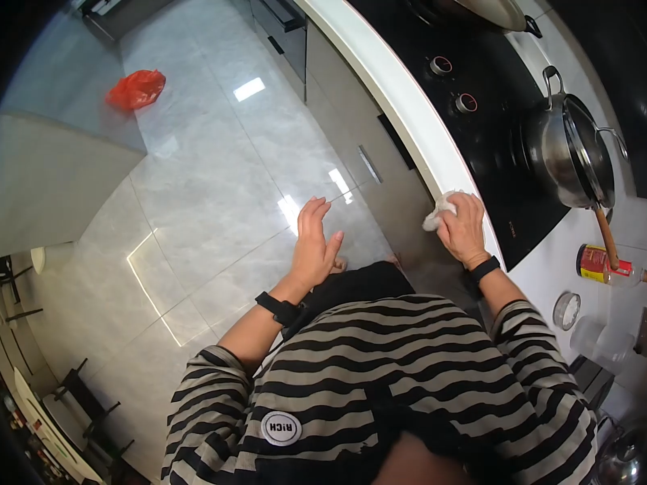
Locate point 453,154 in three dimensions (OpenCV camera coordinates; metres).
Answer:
(0.249, -0.177, 0.418)

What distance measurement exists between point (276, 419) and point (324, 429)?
40 mm

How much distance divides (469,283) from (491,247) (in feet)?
0.36

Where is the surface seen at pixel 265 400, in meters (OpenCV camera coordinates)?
(-0.053, 0.134, 0.178)

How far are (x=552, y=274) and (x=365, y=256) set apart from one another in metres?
0.89

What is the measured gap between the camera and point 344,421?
0.16 m

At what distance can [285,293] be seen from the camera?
0.38 m

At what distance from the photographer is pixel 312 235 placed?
387 millimetres

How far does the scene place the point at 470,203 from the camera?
38.8 cm

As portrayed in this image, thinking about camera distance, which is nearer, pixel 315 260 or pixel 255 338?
pixel 255 338

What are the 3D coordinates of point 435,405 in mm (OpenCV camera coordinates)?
(89, 133, 155)

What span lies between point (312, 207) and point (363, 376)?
0.27m

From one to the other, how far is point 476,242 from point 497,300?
0.392ft

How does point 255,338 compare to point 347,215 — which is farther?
point 347,215

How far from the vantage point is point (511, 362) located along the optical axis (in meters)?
0.21

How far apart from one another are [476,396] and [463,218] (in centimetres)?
32.5

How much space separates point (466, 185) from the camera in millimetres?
430

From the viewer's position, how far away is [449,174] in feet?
1.40

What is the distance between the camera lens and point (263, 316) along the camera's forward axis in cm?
35.6

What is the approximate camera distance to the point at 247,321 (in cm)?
34.9
